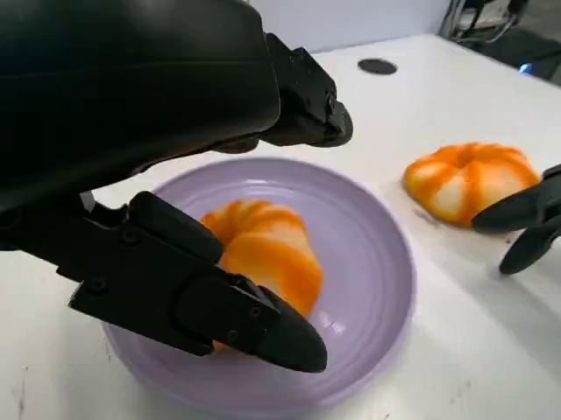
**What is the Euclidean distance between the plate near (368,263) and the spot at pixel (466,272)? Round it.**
The plate near (368,263) and the spot at pixel (466,272) sit about 7 centimeters from each other.

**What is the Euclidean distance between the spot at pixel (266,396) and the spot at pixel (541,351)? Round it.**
The spot at pixel (266,396) and the spot at pixel (541,351) sit about 17 centimeters from each other.

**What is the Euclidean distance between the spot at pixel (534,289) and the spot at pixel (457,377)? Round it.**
The spot at pixel (534,289) and the spot at pixel (457,377) sit about 10 centimeters from each other.

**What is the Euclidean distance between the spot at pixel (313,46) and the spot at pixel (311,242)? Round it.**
The spot at pixel (313,46) and the spot at pixel (311,242) sit about 35 centimeters from each other.

